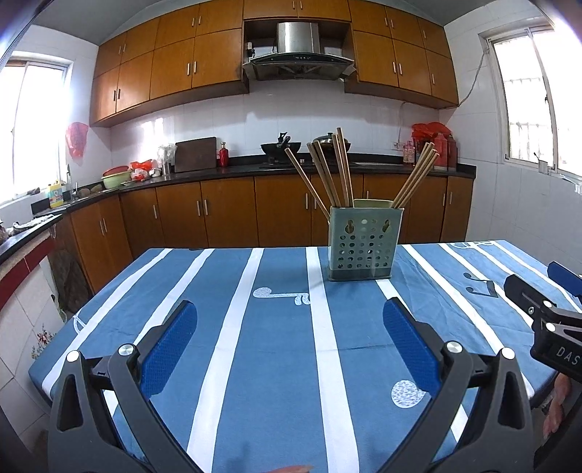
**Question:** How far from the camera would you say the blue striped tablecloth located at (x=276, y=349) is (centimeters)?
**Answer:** 26 centimeters

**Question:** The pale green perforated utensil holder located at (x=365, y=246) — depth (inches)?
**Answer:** 15 inches

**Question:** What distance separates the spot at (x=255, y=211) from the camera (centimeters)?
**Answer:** 151 centimeters

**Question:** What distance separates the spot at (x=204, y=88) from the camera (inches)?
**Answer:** 55 inches

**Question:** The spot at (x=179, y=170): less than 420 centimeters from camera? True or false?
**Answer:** true

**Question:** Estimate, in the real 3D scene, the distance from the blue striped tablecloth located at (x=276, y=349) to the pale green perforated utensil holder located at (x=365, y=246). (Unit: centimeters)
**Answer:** 23 centimeters

